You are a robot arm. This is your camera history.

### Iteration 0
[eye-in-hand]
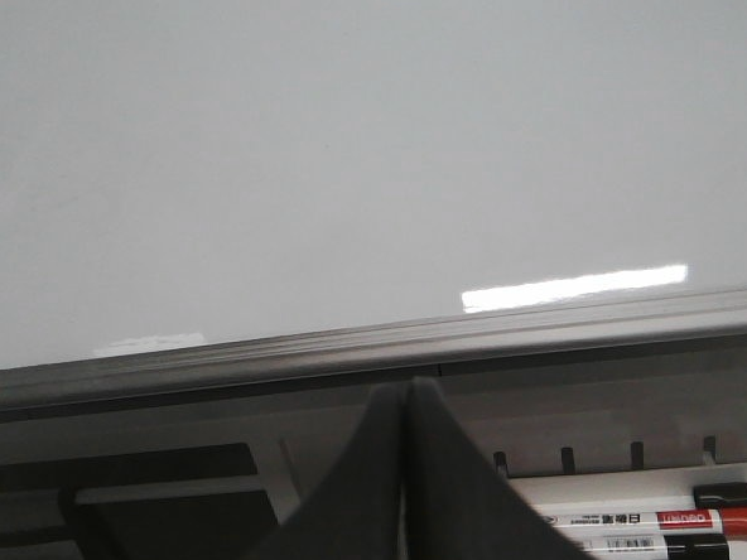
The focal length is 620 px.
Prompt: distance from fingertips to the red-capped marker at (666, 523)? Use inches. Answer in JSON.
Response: {"estimate_in": 11.7}


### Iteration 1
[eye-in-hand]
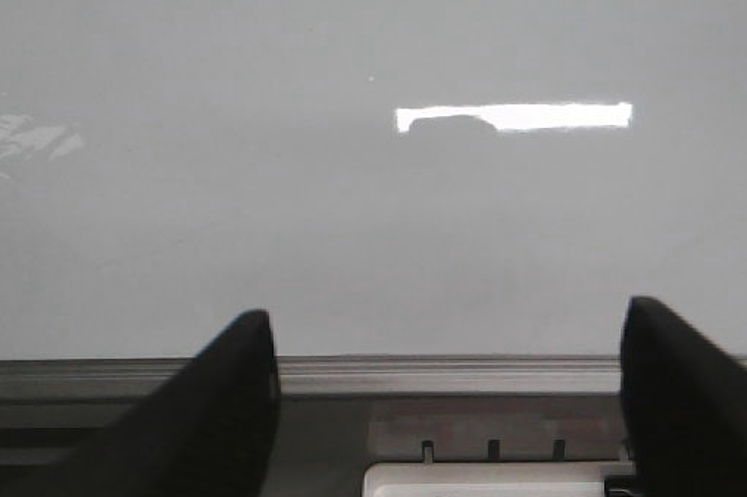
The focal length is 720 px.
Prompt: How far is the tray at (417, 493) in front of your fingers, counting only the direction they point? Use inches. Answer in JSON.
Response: {"estimate_in": 9.5}

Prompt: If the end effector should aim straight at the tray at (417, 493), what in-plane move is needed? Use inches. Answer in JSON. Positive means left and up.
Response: {"left_in": 0.7, "up_in": -10.7}

